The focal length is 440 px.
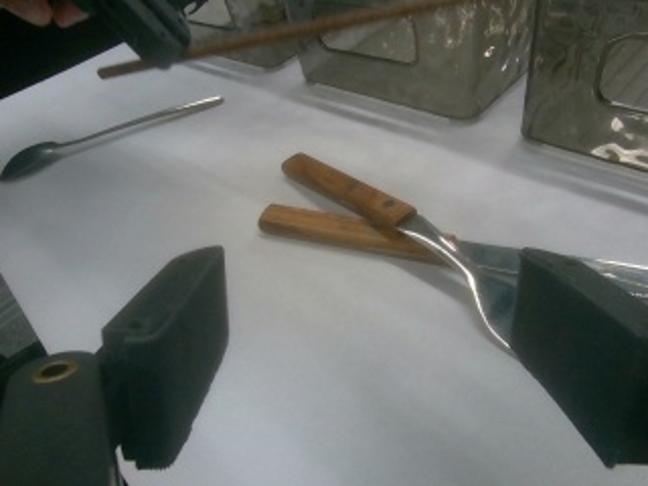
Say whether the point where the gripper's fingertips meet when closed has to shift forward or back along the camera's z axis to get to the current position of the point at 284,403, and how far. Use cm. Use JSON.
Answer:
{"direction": "forward", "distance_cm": 5.1}

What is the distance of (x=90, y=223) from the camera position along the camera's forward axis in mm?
272

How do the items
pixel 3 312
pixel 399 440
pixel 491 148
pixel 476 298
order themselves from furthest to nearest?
pixel 3 312, pixel 491 148, pixel 476 298, pixel 399 440

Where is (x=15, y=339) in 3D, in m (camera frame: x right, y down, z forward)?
(-0.863, 0.269, 1.233)

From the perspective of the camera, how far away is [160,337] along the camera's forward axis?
66 mm

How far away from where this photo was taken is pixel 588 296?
2.95 inches

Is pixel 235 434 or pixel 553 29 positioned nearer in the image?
pixel 235 434

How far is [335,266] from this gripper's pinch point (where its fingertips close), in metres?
0.09

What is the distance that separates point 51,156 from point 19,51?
1.00 metres

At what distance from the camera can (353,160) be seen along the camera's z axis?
0.854 feet

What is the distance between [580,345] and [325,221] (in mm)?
146

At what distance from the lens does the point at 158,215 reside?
263 mm

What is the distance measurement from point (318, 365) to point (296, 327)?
21mm

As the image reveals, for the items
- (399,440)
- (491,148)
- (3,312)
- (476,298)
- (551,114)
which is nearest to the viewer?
(399,440)

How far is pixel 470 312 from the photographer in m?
0.17

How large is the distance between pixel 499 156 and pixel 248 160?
0.15 meters

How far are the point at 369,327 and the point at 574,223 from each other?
0.337ft

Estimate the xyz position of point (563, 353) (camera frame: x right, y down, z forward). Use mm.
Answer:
(45, 21, 81)

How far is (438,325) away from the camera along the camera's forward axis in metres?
0.17

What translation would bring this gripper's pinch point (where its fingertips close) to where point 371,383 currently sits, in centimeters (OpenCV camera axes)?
(0.7, 4.5, 4.9)

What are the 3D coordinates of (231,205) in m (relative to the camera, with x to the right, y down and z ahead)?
(-0.053, -0.022, 0.255)

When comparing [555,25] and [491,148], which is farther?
[491,148]

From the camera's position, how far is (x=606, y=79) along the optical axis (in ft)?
0.61

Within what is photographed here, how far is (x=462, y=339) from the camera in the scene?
166mm

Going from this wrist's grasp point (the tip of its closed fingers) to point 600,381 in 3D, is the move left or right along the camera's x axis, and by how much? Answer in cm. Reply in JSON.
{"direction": "right", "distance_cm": 3.6}

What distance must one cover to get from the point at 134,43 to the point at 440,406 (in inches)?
9.06

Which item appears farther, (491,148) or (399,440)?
(491,148)
